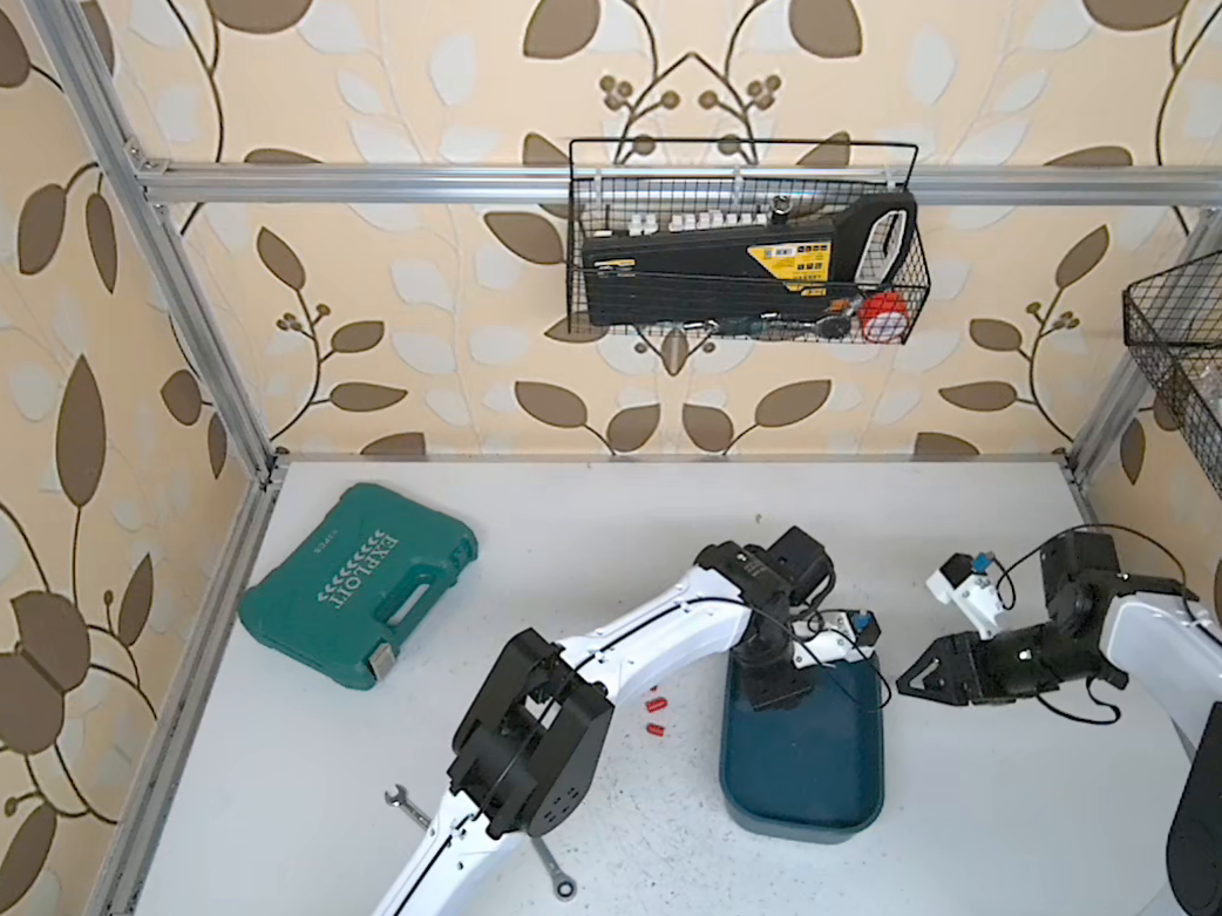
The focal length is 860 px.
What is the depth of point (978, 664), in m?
0.803
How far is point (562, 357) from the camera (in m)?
1.127
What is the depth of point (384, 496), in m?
1.145
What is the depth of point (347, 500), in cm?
113.4
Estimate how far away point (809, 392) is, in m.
1.183
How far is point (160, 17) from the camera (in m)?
0.828
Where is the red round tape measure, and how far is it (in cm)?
(884, 317), 88.1 cm
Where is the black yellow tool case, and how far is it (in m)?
(688, 278), 0.848 m
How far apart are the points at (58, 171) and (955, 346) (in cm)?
103.5
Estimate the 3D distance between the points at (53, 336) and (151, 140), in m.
0.250
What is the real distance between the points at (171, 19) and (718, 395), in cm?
73.3
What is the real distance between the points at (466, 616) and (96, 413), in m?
0.459
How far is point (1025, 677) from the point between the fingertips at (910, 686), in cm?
13.3
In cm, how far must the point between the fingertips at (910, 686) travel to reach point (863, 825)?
15.3
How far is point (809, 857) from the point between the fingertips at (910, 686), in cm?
20.4
